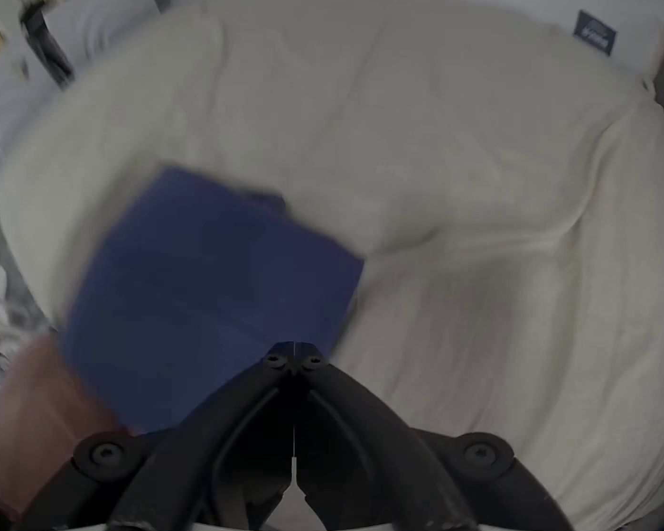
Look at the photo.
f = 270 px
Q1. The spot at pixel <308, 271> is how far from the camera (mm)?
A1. About 193mm

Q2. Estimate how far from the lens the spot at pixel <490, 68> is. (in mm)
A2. About 287mm

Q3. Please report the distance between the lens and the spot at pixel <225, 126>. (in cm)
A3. About 26.6cm

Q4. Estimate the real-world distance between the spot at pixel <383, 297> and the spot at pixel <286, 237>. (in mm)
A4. About 84mm

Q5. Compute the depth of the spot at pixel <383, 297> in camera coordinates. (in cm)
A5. About 19.7cm

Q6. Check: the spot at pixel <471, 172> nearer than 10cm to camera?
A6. No

